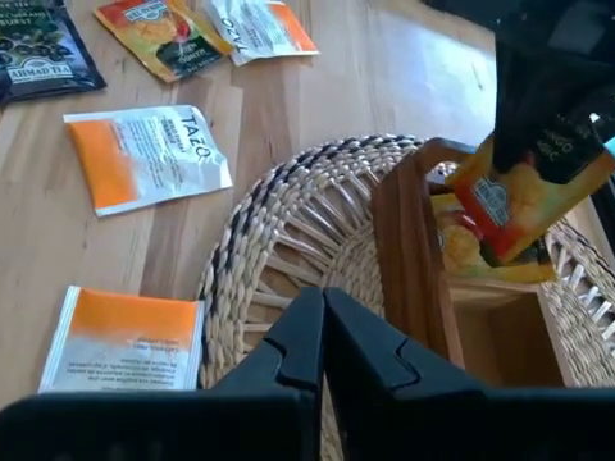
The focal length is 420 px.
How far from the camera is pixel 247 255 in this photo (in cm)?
23.4

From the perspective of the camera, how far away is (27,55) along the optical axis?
234 millimetres

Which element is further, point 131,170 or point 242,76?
point 242,76

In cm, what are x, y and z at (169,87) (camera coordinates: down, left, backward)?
(-9.5, 9.2, -27.1)

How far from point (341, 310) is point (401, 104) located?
31.6cm

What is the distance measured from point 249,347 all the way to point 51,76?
194mm

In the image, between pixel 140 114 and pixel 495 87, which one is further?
pixel 495 87

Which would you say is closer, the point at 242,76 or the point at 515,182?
the point at 515,182

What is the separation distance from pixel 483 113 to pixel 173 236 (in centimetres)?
33.3

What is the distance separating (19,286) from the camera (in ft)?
0.601

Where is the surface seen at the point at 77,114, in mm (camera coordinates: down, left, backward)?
(-66, 131, -230)

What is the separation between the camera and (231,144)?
27.1cm

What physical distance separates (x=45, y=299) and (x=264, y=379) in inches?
6.70

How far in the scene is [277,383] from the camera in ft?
0.195

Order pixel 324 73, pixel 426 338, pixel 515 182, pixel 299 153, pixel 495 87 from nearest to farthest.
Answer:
pixel 426 338 < pixel 515 182 < pixel 299 153 < pixel 324 73 < pixel 495 87

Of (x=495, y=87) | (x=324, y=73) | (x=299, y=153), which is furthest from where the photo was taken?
(x=495, y=87)

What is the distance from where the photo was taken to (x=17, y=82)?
22.4cm

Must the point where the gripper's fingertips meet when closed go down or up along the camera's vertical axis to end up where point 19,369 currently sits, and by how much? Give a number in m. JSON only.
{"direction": "down", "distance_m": 0.040}

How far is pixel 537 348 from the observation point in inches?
9.20

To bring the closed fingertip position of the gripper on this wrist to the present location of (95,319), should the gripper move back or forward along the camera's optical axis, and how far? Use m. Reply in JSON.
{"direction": "forward", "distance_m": 0.079}

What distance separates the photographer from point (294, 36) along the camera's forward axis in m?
0.343

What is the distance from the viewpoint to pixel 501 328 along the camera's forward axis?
0.831 ft

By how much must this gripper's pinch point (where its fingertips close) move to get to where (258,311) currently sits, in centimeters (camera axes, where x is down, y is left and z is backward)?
(2.5, 3.2, -11.3)

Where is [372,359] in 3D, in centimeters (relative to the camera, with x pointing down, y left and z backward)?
(2.1, -1.0, -6.8)

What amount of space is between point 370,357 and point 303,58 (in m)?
0.318

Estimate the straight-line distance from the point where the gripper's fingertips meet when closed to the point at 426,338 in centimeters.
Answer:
12.4

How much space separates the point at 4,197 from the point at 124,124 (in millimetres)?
75
